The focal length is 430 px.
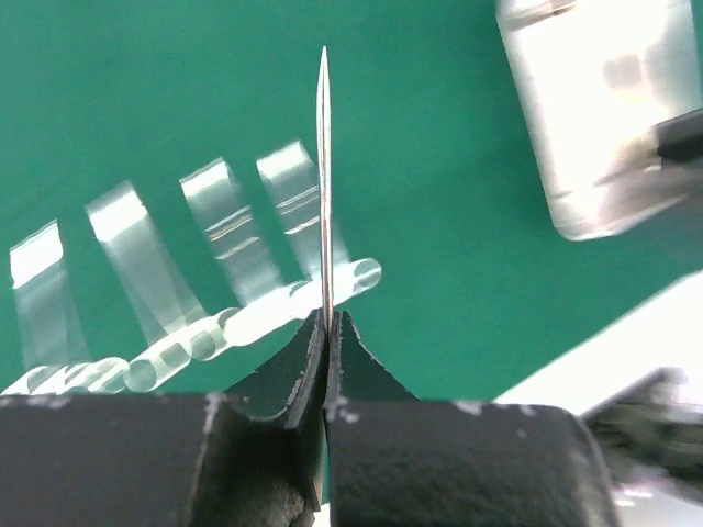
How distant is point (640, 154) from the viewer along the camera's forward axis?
1.399 feet

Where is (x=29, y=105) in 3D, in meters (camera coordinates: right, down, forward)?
(-0.200, -0.102, 0.267)

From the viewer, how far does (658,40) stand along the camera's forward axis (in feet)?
1.364

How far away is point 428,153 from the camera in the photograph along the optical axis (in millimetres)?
365

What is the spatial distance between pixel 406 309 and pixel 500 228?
11.7 cm

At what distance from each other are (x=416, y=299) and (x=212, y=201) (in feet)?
0.621

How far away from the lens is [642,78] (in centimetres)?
41.8

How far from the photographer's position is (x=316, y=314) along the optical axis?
13.6 centimetres

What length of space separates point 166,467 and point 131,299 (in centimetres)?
30.9

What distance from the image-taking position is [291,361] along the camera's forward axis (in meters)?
0.095

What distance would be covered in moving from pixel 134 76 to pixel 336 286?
20.7 centimetres

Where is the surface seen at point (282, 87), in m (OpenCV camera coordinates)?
(-0.049, -0.133, 0.316)

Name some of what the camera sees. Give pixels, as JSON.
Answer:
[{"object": "thin pointed silver instrument", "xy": [324, 176]}]

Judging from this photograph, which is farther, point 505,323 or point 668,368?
point 668,368

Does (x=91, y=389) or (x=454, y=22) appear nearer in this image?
(x=91, y=389)

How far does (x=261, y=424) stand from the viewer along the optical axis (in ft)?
0.135

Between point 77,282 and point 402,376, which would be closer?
point 77,282

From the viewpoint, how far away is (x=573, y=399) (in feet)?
1.555
